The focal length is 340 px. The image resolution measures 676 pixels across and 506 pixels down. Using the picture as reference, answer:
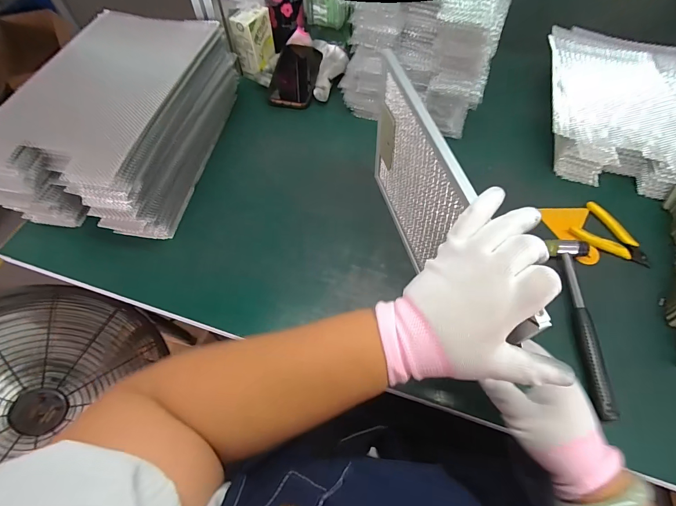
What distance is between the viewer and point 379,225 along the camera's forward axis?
537 mm

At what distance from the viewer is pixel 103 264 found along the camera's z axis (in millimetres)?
514

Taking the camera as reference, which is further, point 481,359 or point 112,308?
point 112,308

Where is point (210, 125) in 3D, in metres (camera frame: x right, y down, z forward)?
(-0.211, -0.212, 0.590)

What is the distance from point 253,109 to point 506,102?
1.535ft

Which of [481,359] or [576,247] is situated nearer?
[481,359]

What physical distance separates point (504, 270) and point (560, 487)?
0.636 feet

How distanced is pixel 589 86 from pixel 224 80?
2.070ft

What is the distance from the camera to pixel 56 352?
706 millimetres

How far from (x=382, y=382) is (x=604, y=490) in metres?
0.195

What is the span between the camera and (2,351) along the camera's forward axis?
25.11 inches

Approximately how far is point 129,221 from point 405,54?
48.4cm

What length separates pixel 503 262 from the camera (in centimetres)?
23.6

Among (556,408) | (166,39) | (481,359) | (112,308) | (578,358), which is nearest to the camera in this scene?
(481,359)

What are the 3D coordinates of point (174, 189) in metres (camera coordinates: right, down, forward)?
(-0.241, -0.093, 0.524)

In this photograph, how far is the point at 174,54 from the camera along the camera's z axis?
742 mm

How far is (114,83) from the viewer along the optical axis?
66.1 cm

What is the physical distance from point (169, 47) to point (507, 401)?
85.9 cm

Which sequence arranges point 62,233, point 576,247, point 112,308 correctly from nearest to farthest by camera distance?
point 576,247
point 62,233
point 112,308

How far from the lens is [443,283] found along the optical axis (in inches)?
9.81

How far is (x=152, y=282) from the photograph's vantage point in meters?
0.492

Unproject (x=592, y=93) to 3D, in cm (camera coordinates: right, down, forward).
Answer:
(43.2, -26.9, 56.9)

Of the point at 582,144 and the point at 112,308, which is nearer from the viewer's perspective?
the point at 582,144
